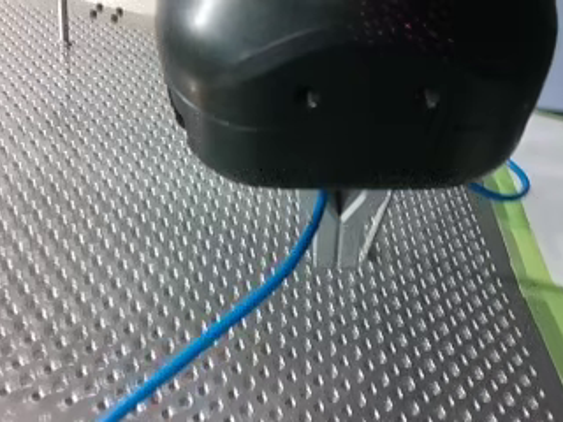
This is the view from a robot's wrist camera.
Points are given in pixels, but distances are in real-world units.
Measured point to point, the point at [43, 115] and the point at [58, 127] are 2.8 centimetres apart.
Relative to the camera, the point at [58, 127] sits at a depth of 56.2 centimetres.
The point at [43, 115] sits 57.3 centimetres from the camera.
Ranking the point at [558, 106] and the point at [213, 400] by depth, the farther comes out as the point at [558, 106].
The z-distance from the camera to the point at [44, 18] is 75.6 centimetres.
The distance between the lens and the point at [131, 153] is 55.2 centimetres.
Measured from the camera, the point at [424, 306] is 46.3 centimetres away.
